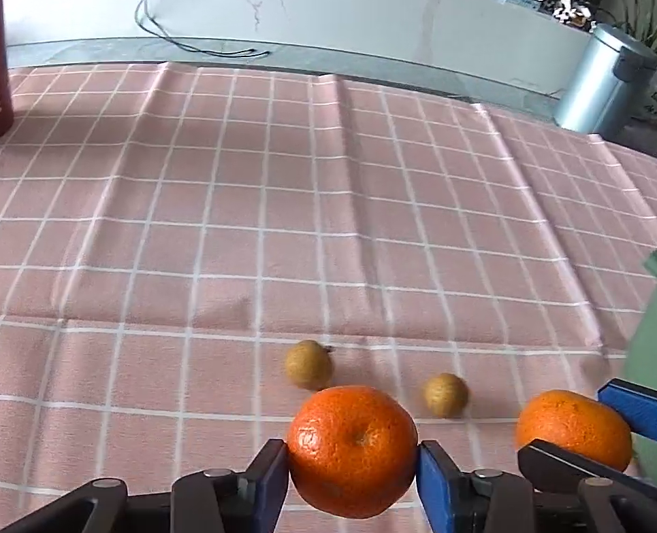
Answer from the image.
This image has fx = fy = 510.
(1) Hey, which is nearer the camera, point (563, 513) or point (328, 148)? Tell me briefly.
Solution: The nearer one is point (563, 513).
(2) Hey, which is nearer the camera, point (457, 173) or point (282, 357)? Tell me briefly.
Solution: The nearer one is point (282, 357).
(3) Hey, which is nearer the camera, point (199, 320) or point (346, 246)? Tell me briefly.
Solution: The nearer one is point (199, 320).
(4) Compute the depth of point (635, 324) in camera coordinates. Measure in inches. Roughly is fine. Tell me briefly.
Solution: Looks like 13 inches.
